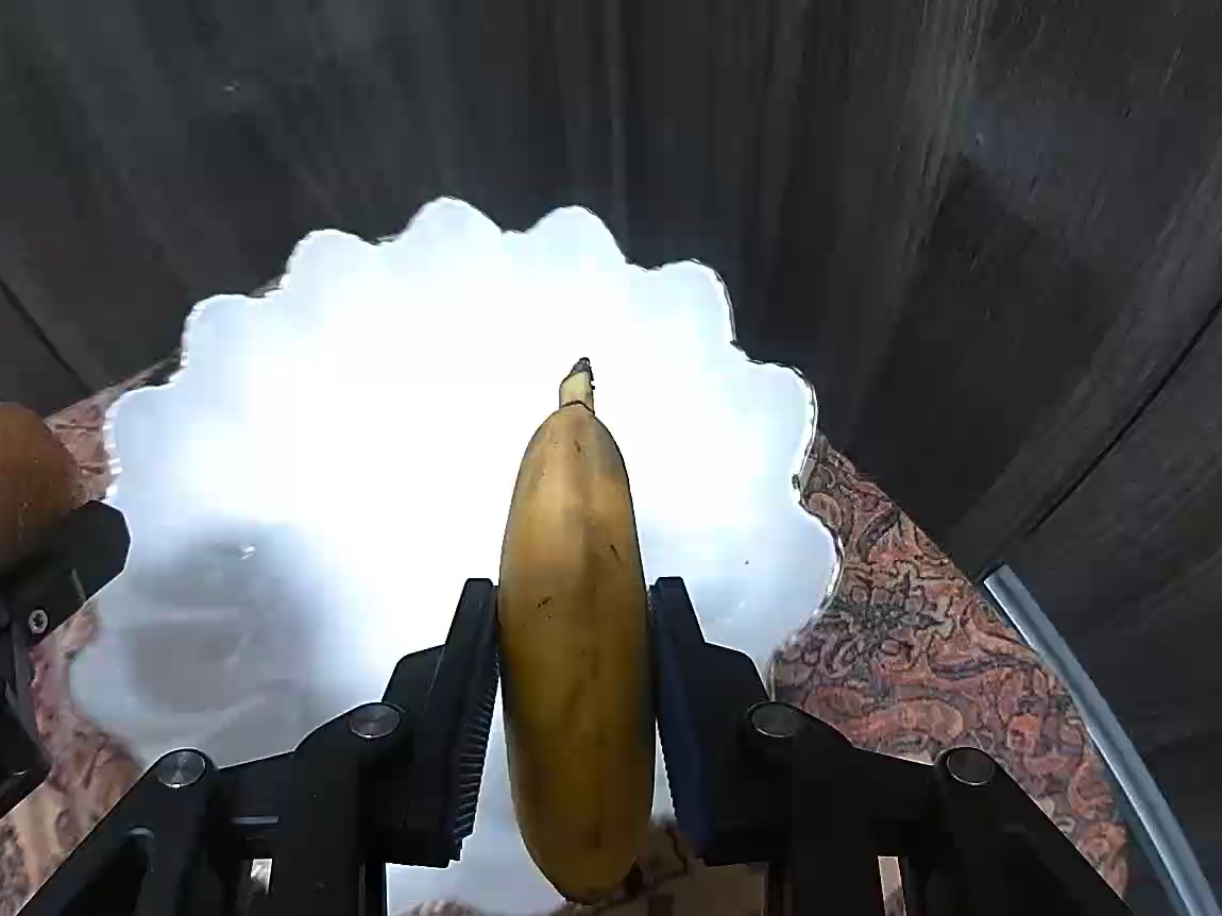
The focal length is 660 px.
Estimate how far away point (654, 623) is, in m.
0.108
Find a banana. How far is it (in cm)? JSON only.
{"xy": [571, 582], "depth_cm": 10.4}
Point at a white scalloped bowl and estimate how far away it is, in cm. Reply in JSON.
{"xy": [310, 491], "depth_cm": 27.6}
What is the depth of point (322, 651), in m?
0.236
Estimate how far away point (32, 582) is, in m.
0.096
